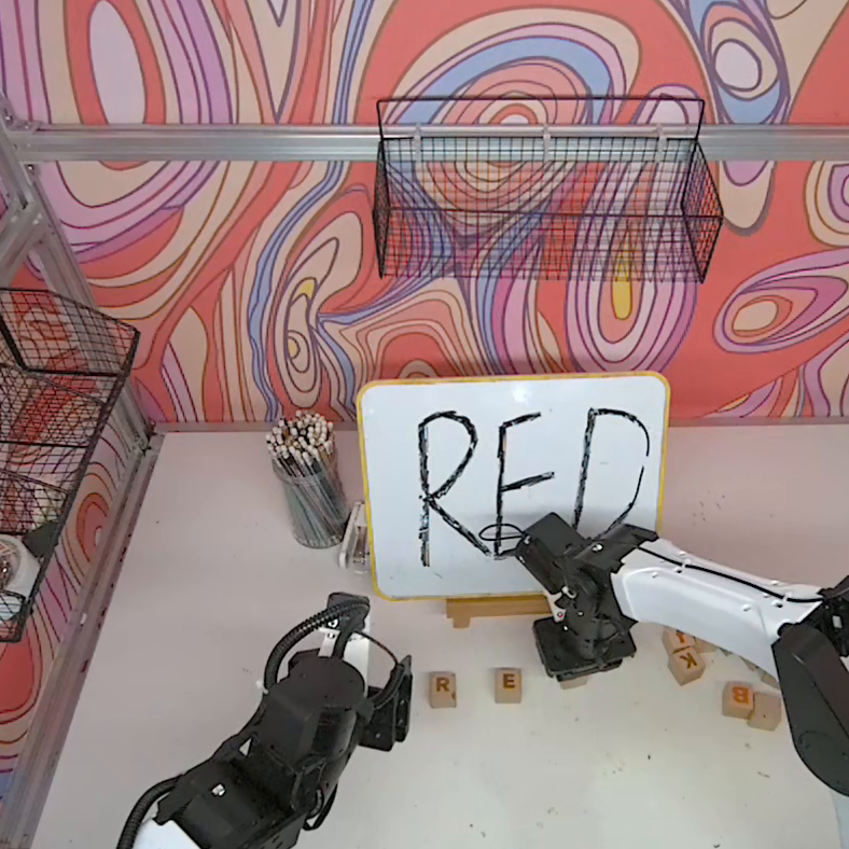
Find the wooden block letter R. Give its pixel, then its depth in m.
(443, 690), 0.918 m
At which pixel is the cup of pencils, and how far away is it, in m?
(303, 449), 0.947 m
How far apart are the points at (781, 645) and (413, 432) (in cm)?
47.9
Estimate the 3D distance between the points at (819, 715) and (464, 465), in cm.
48.6
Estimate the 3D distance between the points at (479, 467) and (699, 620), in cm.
35.8
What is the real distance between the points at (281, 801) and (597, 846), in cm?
39.6
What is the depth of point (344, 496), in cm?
106.2
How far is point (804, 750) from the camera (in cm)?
56.3
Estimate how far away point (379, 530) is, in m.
0.933
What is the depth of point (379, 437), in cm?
88.3
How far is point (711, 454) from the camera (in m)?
1.251
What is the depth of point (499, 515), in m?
0.932
